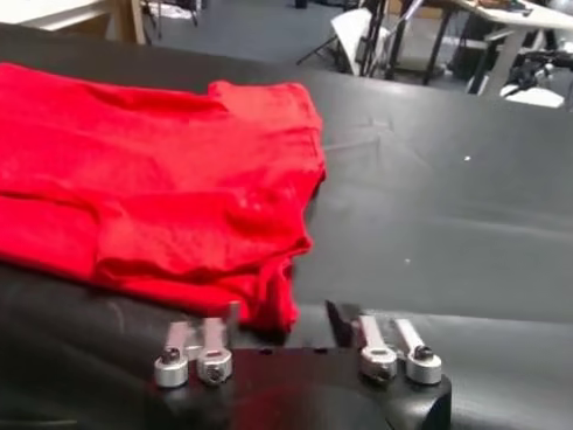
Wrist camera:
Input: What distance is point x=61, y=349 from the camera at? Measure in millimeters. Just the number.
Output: 222
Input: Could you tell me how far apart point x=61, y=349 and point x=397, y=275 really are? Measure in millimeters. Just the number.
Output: 240
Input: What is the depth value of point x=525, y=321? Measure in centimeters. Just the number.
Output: 28.3
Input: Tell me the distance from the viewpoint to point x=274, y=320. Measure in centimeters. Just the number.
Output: 26.0
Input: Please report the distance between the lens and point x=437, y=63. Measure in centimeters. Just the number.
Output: 365.9
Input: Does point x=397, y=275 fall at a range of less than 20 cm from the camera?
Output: No.
